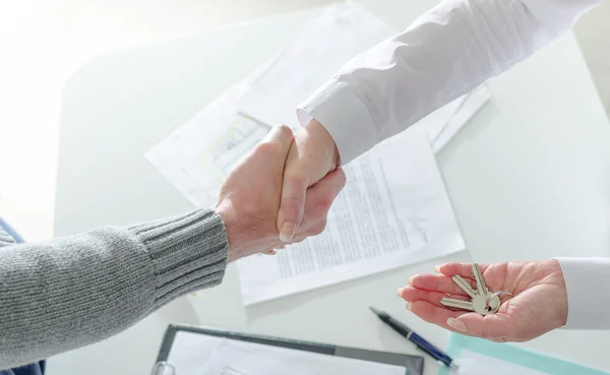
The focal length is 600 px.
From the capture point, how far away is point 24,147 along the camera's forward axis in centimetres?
184

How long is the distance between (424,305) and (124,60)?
0.74m

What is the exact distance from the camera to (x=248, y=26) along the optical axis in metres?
1.16

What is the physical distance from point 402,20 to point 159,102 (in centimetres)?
47

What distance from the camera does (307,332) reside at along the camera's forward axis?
2.81 ft

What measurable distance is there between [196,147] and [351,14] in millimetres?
383

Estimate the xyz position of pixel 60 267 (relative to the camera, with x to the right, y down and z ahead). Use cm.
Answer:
(-29, 9, 71)

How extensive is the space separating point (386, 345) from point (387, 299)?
7 centimetres

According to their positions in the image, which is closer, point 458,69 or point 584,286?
point 584,286

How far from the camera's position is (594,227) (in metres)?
0.89

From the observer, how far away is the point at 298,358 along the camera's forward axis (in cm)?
83

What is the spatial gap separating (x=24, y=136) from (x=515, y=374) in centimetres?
160

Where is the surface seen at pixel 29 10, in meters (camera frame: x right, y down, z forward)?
(-1.00, -0.64, 2.20)

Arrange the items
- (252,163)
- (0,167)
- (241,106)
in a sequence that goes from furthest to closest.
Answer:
(0,167), (241,106), (252,163)

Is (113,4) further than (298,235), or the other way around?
(113,4)

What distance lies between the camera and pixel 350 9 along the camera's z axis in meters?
1.14

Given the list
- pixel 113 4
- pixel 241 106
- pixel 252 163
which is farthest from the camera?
pixel 113 4

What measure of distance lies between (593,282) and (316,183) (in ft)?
1.27

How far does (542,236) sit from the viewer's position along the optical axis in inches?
34.8

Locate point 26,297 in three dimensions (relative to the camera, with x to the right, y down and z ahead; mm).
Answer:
(-315, 124, 684)

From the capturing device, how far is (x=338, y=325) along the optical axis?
86cm

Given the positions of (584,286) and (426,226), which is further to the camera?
(426,226)

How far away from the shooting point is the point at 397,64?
2.91 feet
